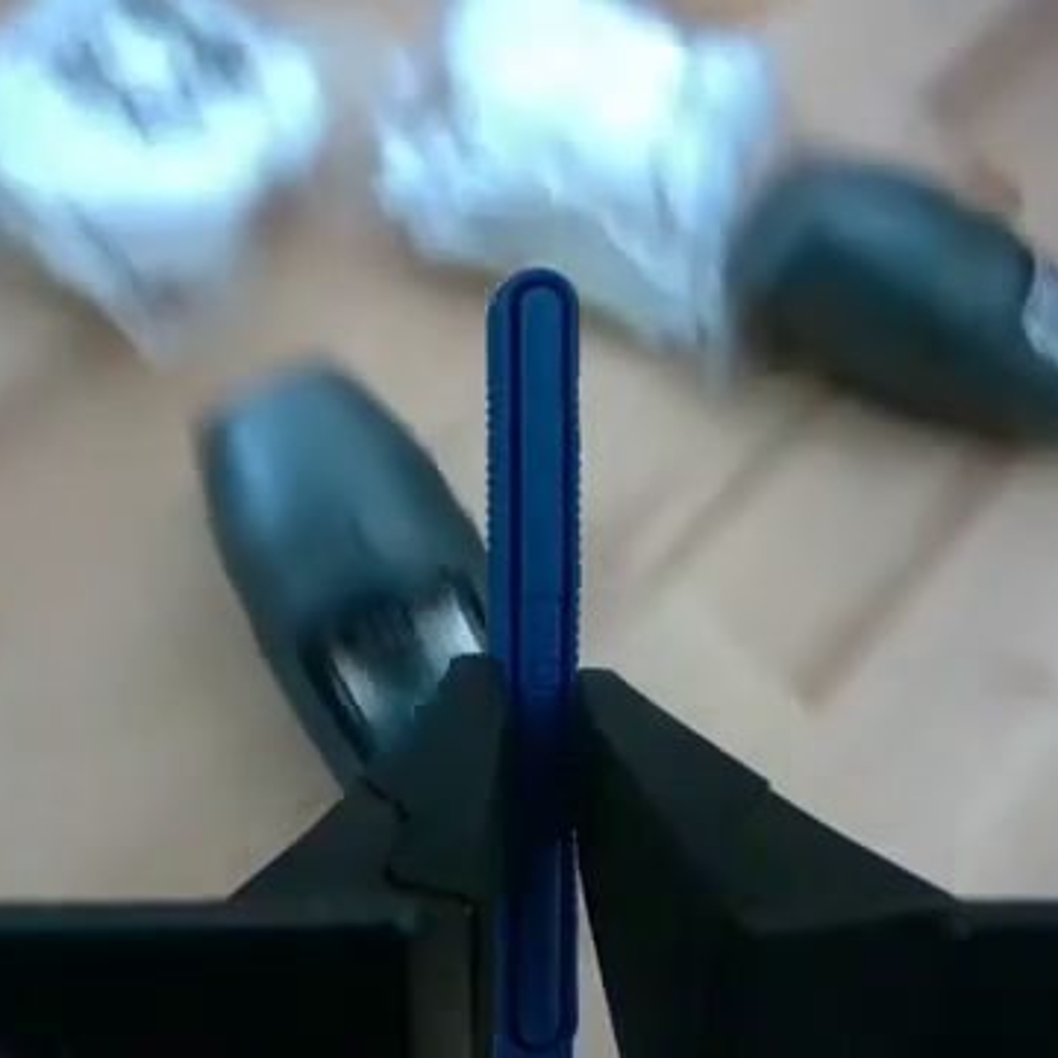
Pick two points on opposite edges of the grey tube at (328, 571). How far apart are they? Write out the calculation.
Physical span ≈ 4.2 cm
Endpoints: (247, 613), (460, 506)
Span in pixels = √((460 - 247)² + (613 - 506)²) = 238 px
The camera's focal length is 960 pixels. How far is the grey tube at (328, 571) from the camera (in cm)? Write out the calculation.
Depth = focal length · physical span / span in pixels = 960 · 4.2 / 238 = 16.9 cm
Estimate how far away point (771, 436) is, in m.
0.225
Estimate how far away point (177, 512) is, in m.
0.200
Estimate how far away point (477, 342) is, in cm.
22.1
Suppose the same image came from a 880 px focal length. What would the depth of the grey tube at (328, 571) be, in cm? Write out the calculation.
Depth = focal length · physical span / span in pixels = 880 · 4.2 / 238 = 15.5 cm
